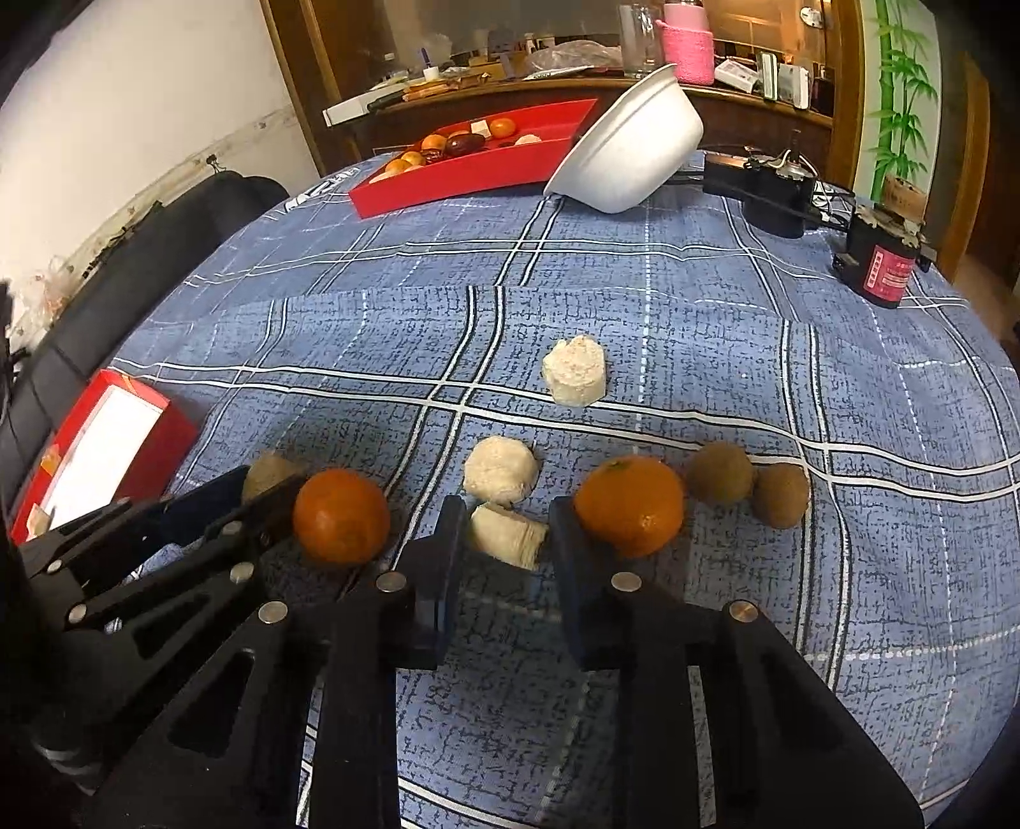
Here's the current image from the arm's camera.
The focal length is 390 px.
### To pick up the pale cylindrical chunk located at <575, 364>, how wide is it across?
about 2.5 cm

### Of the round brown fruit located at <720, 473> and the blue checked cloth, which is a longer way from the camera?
the blue checked cloth

